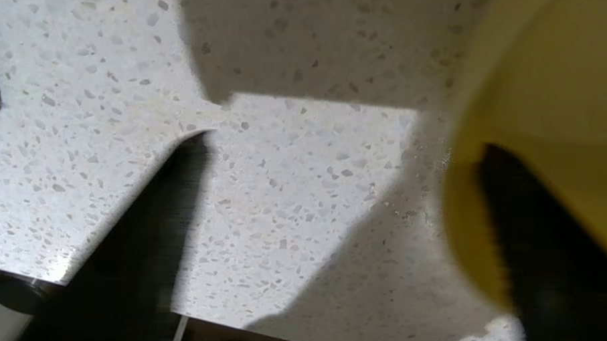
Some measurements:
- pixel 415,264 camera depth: 20.5 cm.
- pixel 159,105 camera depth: 16.1 cm.
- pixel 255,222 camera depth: 19.5 cm.
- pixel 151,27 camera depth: 14.2 cm.
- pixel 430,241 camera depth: 19.2 cm.
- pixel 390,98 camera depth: 15.2 cm.
